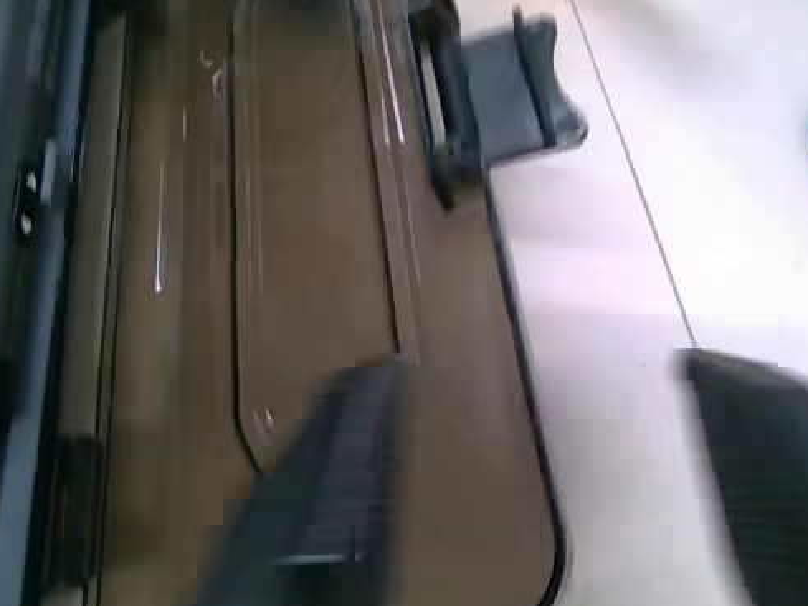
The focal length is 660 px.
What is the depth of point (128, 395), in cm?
14.1
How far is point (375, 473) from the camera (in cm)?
7.2
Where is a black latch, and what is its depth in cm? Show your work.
Location: (76, 489)
Edges: (68, 587), (83, 437)
Size in the image = √((83 - 68)² + (587 - 437)²) = 151 px
Real size ≈ 2.9 cm
Depth = focal length × real size / size in the image = 660 × 2.9 / 151 = 12.7 cm
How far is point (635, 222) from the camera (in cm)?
28.0
